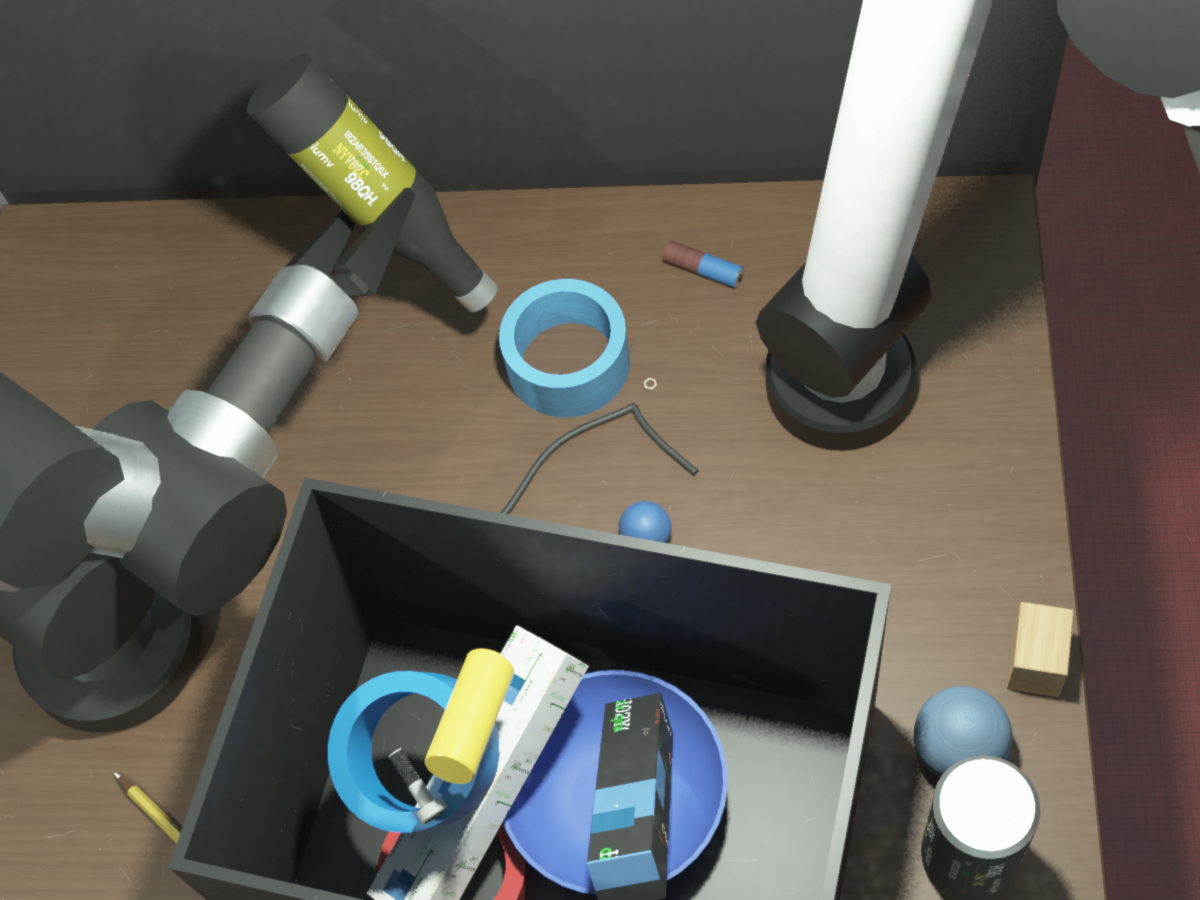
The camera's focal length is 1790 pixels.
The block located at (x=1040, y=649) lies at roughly 124cm from the camera.
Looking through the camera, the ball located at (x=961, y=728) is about 120cm away.
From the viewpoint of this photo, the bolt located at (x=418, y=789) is 112cm away.
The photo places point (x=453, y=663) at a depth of 132cm.
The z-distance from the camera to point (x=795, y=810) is 125cm.
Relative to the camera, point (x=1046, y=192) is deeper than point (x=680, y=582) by 113cm.
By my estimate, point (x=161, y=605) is 133cm from the camera.
